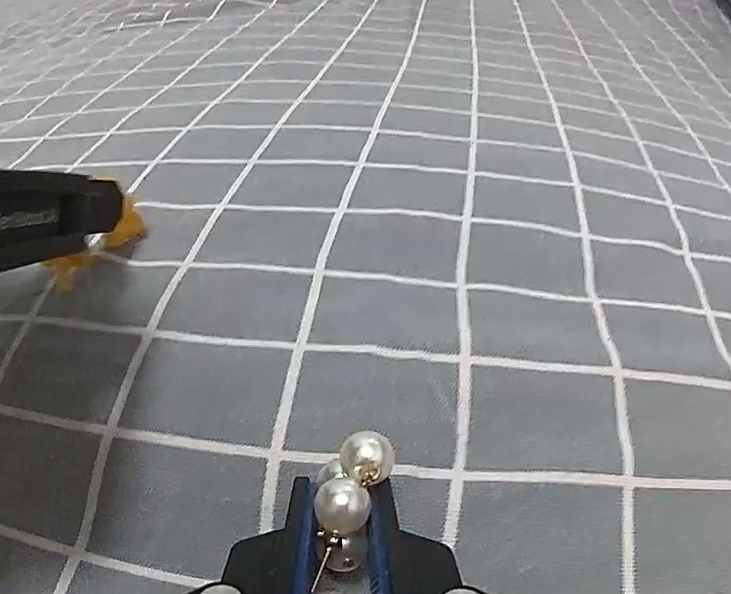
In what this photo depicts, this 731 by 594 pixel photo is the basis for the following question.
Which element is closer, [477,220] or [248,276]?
[248,276]

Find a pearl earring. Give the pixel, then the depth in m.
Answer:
(344, 505), 0.104 m

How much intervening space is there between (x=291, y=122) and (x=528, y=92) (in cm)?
16.2

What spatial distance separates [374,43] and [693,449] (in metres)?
0.370

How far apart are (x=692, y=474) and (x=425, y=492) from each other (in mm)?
83

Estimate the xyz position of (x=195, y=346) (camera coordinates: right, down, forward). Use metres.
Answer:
(-0.054, 0.015, 0.166)

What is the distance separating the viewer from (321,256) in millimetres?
198

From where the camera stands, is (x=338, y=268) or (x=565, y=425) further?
(x=338, y=268)

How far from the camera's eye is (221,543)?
121mm

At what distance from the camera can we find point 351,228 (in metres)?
0.211

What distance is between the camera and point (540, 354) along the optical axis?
0.545 ft

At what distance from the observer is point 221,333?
0.170 m

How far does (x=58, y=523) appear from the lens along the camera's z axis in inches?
4.80

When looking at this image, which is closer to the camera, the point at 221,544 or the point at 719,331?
the point at 221,544

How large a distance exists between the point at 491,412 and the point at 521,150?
163 mm

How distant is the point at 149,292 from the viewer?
0.601 feet

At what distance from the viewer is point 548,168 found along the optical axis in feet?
0.827

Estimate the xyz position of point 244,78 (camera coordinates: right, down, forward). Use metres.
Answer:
(-0.079, -0.147, 0.338)
